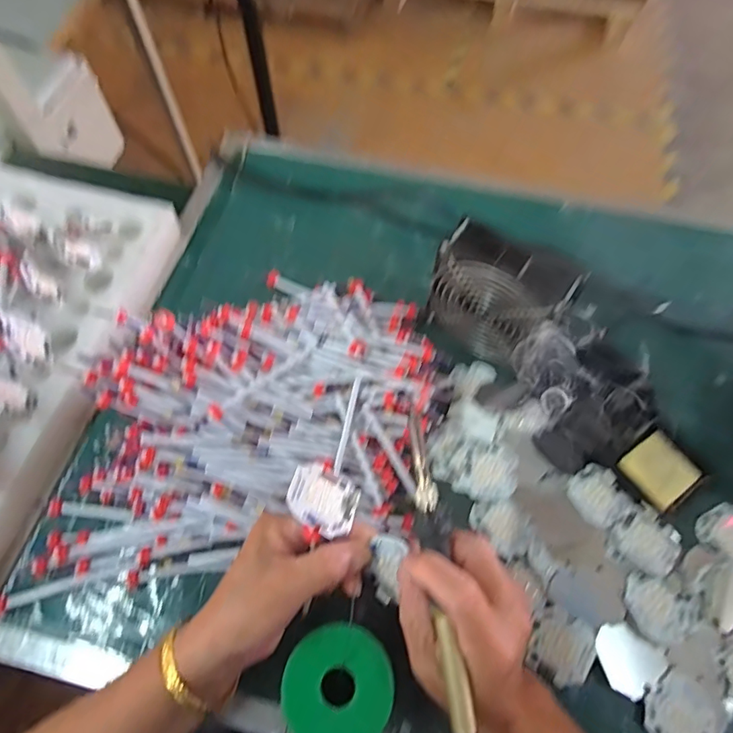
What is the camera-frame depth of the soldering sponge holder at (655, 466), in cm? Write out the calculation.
Edges: (634, 445), (686, 498)
True span across the line of sight: about 6.4 cm
Span in pixels = sqrt((686 - 634)^2 + (498 - 445)^2) = 74 px
Focal length: about 500 px
Distance = focal length * true span / span in pixels = 500 * 6.4 / 74 = 43.2 cm
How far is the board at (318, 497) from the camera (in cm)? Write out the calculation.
Edges: (289, 483), (355, 519)
True span across the line of sight: about 4.8 cm
Span in pixels = sqrt((355 - 289)^2 + (519 - 483)^2) = 75 px
Distance = focal length * true span / span in pixels = 500 * 4.8 / 75 = 32.0 cm
